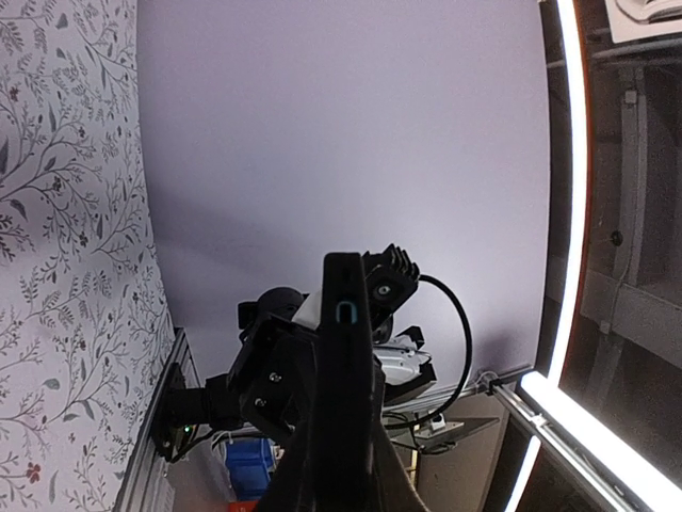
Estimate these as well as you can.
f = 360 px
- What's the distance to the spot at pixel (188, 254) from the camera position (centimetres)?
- About 66.8 centimetres.
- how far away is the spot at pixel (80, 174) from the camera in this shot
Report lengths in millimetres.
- 337 millimetres.
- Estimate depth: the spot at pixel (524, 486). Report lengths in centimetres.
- Roughly 233.0 centimetres from the viewpoint.
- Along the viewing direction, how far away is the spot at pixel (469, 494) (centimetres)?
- Around 339.7 centimetres.
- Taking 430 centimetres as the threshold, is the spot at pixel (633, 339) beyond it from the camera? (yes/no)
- No.
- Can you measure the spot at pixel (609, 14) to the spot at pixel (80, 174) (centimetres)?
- It comes to 239.1 centimetres.
